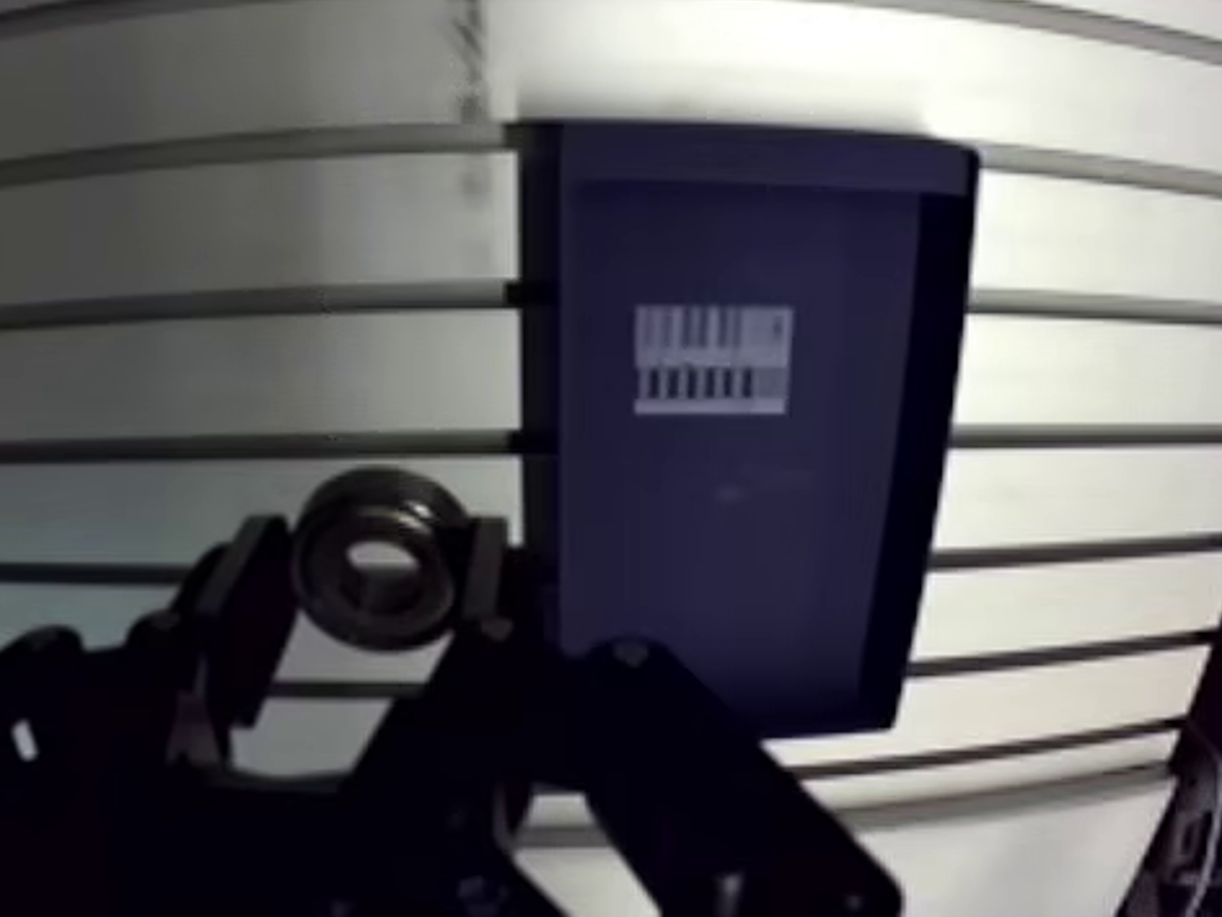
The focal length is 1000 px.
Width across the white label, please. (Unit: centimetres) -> approximately 3.5 cm
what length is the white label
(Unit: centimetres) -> approximately 5.0 cm
